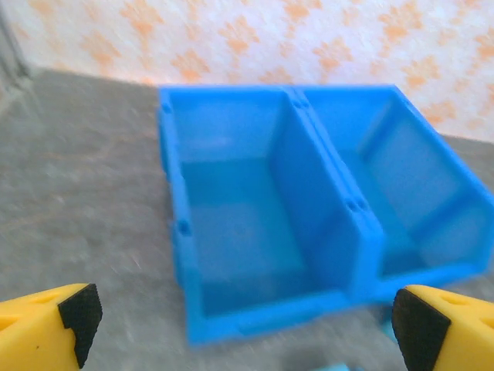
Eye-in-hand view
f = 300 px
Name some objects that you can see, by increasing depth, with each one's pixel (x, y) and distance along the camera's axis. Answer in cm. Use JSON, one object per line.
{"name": "blue plastic bin", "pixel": [435, 216], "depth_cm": 34.6}
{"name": "light blue object", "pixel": [292, 205], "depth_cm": 35.4}

